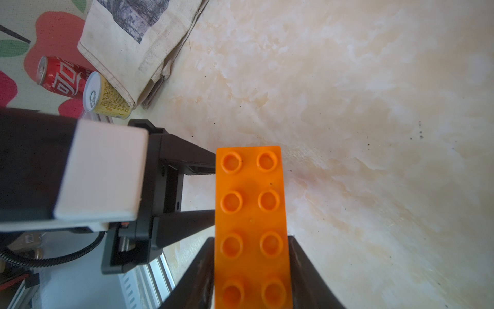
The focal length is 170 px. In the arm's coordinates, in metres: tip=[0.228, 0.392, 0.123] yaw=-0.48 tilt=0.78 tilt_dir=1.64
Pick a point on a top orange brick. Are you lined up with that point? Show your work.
Top orange brick: pixel (251, 214)
Spot straight below the gripper: (249, 247)
Error right in the picture ~ 0.009 m
Error up in the picture ~ 0.019 m
Picture right, in the arm's axes = (cos(yaw), sin(yaw)) = (cos(-0.48), sin(-0.48)) = (0.887, -0.462)
Picture up, in the arm's axes = (-sin(yaw), cos(yaw)) = (0.462, 0.887)
Move = error right * picture right + error up * picture up = 0.009 * (0.887, -0.462) + 0.019 * (0.462, 0.887) = (0.017, 0.013) m
Target = tip + move = (0.228, 0.392) + (0.017, 0.013) = (0.245, 0.405) m
Length of the move = sqrt(0.017**2 + 0.013**2) = 0.021 m
Lined up (within 0.02 m)? 0.021 >= 0.02, so no
